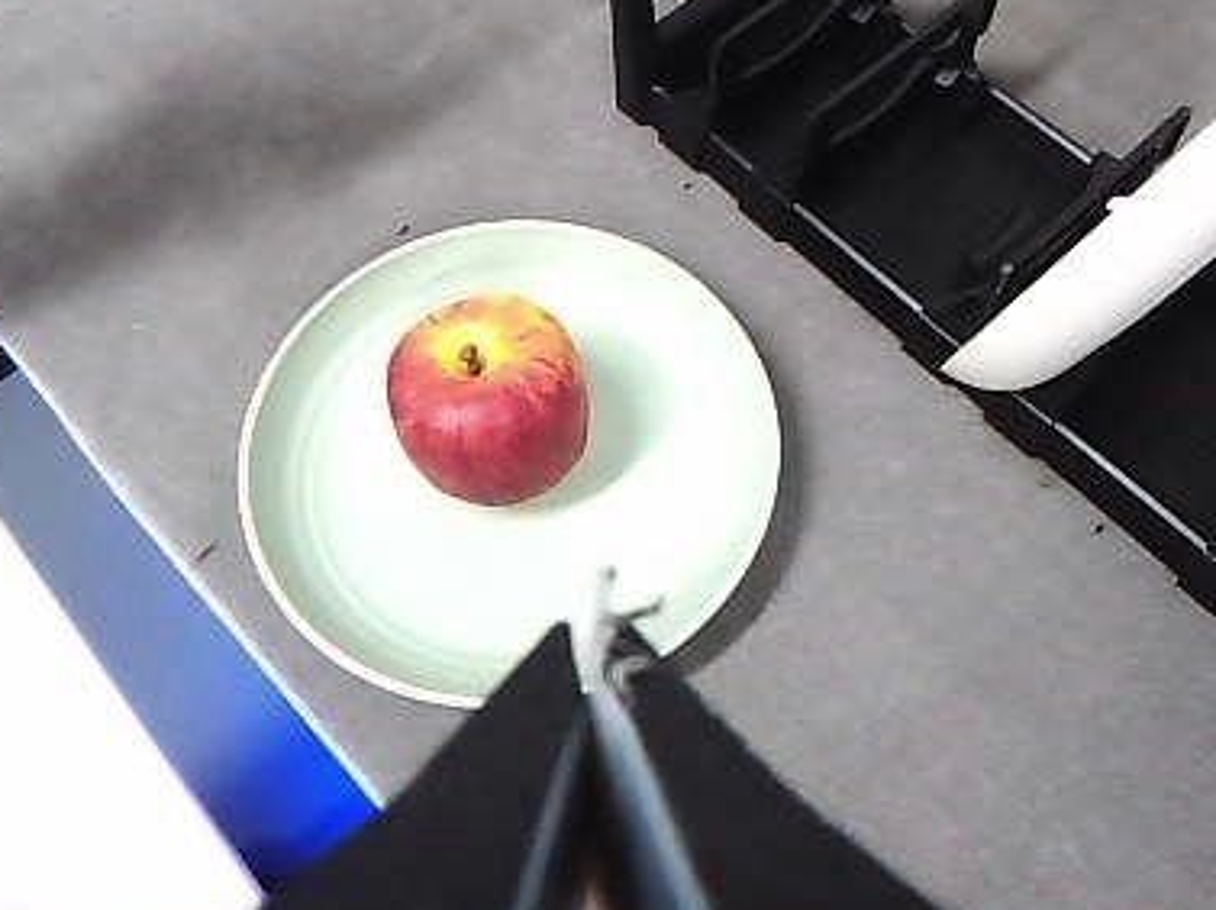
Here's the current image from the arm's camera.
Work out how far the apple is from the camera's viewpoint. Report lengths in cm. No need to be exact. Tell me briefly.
Approximately 50 centimetres.

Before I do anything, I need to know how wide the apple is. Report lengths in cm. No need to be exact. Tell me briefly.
Just about 7 centimetres.

